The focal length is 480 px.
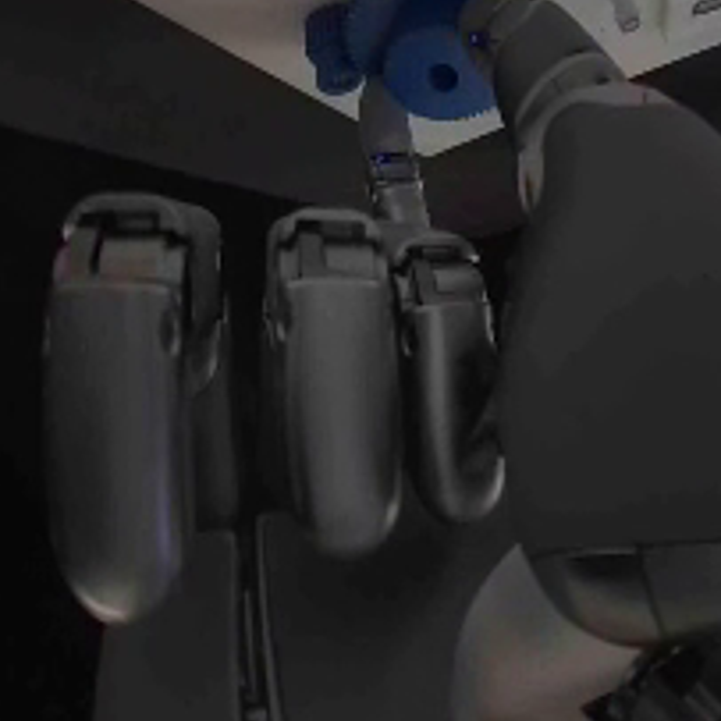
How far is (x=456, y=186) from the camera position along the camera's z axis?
1.384 feet

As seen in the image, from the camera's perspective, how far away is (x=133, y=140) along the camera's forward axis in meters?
0.227

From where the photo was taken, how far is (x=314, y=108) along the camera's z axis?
225 mm

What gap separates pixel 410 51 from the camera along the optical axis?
12.3 centimetres

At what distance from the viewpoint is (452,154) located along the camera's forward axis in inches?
12.91

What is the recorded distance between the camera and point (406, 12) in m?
0.119

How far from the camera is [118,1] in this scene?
0.427 feet

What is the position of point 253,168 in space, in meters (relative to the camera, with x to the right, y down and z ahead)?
(-0.070, -0.092, 0.294)

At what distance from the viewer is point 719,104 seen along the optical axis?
12.03 inches

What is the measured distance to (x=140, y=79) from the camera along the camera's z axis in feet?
0.579

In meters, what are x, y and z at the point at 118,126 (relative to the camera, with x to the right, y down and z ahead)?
(-0.121, -0.080, 0.211)
